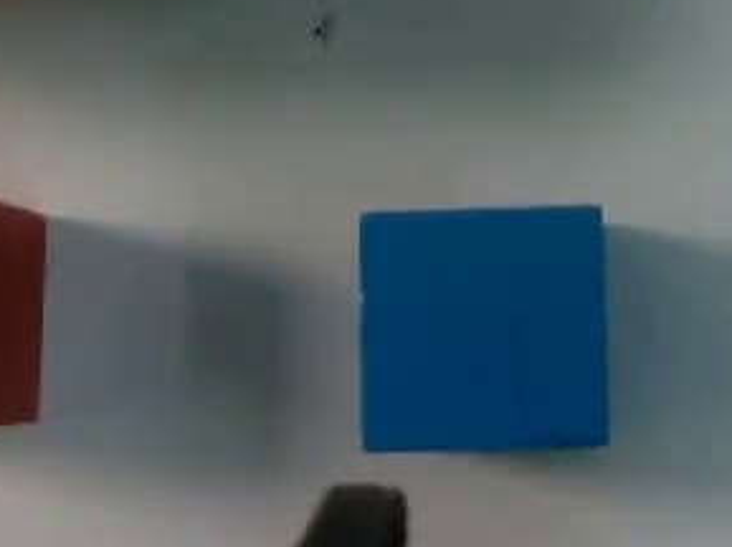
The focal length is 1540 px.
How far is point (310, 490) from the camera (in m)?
0.356
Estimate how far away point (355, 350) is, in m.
0.360
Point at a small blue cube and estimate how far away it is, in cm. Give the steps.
Pixel: (482, 300)
Edges: (364, 331), (607, 328)
Size in the image = √((607 − 364)² + (331 − 328)²) = 243 px
Physical size ≈ 4.9 cm
Depth = focal length × physical size / size in the image = 1540 × 4.9 / 243 = 31.1 cm
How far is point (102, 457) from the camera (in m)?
0.361
